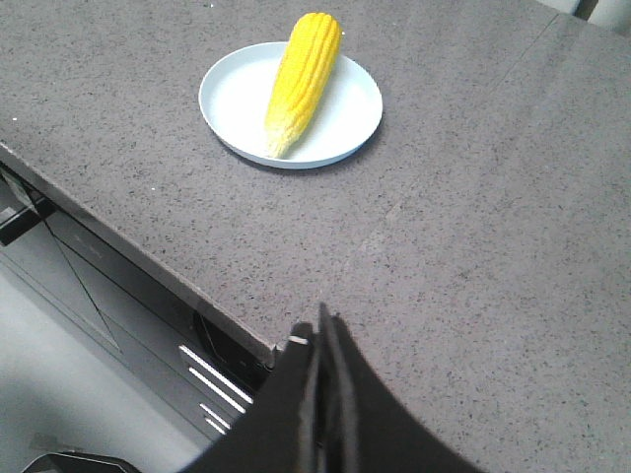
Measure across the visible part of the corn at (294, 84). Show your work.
True span ≈ 4.6 cm
Edge pixels: (276, 77), (321, 94)
Span in the image = sqrt((321 - 276)^2 + (94 - 77)^2) = 48 px
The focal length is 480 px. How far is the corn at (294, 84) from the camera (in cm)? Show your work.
Depth = focal length * true span / span in the image = 480 * 4.6 / 48 = 46.0 cm
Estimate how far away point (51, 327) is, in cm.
119.8
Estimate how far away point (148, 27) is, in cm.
56.9
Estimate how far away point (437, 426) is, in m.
0.331
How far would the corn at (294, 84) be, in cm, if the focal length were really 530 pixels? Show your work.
Depth = focal length * true span / span in the image = 530 * 4.6 / 48 = 50.8 cm
